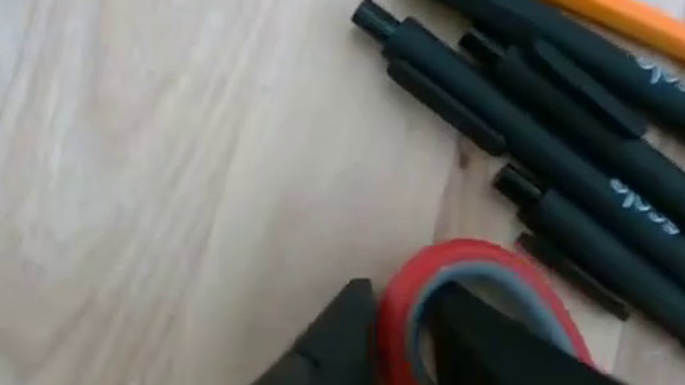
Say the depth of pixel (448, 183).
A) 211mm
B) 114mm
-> B
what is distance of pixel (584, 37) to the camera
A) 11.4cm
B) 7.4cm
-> A
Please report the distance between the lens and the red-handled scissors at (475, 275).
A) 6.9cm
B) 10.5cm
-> B
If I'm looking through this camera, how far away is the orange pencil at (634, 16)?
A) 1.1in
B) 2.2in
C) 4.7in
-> C
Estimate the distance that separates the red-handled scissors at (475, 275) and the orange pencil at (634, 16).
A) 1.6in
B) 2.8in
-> B
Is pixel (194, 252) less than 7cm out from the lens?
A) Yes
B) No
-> B
